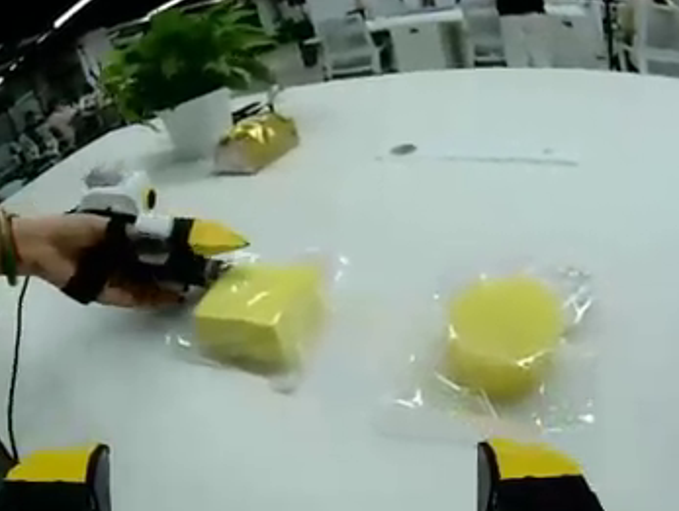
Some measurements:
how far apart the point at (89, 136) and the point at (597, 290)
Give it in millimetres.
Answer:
5428 mm
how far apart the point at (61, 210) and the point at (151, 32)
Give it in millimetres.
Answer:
487 mm
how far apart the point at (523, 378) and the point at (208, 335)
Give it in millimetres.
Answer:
237 mm
